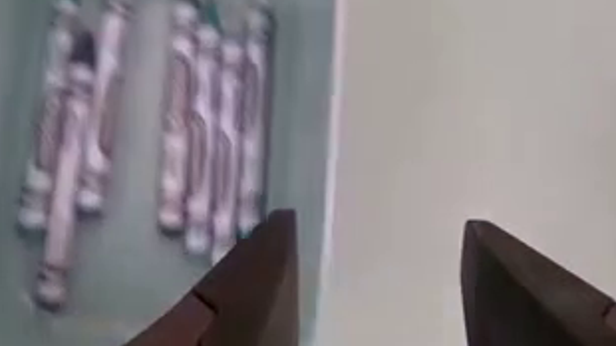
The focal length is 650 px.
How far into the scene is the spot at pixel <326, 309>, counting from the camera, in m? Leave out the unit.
0.25

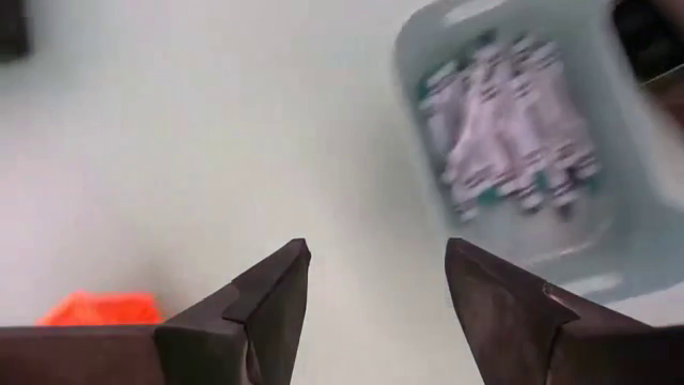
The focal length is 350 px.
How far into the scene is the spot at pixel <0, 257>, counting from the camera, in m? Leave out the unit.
0.30

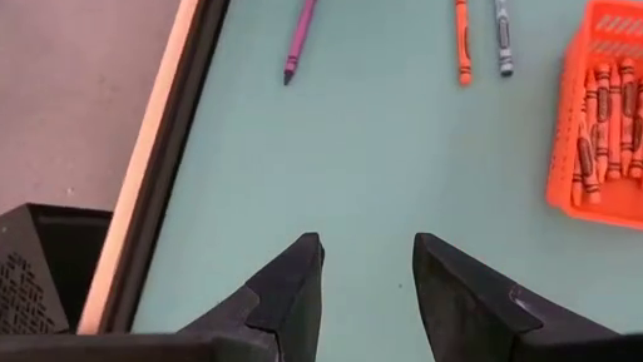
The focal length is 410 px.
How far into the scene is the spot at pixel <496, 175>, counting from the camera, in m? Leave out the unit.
0.32

